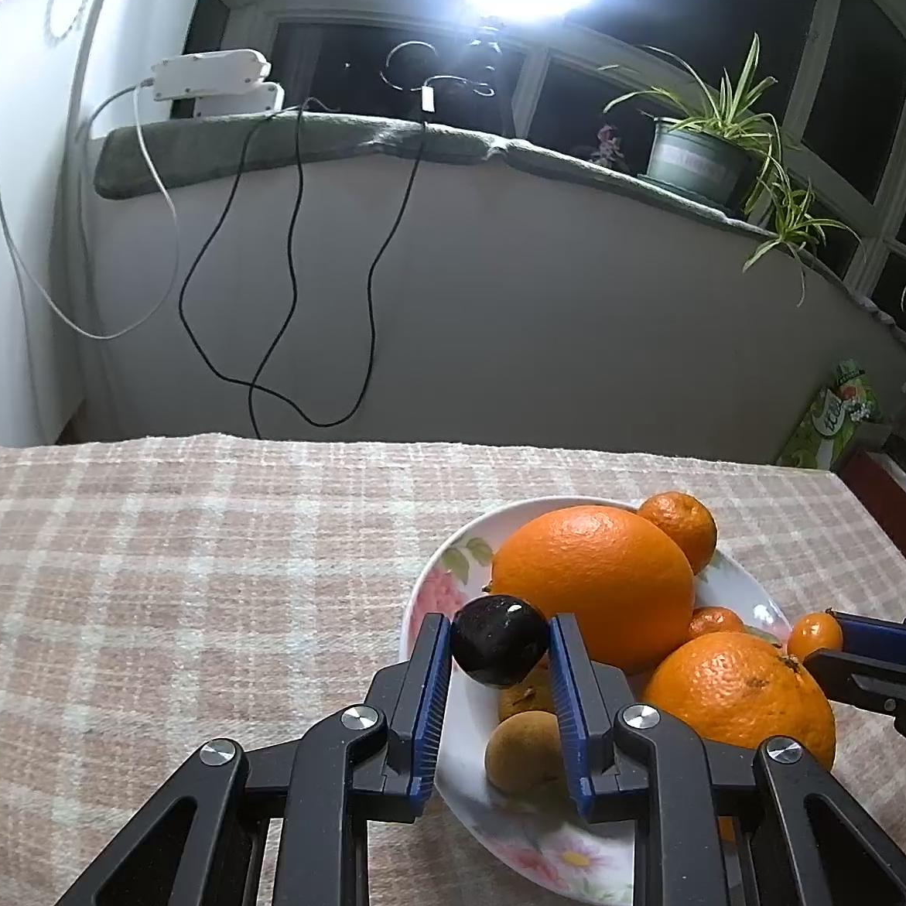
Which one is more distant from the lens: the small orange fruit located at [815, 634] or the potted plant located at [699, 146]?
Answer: the potted plant
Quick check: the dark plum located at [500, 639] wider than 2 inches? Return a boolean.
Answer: false
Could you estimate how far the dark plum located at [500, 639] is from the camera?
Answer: approximately 11.1 centimeters
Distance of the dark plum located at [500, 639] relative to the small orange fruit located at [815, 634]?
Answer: approximately 12.8 centimeters
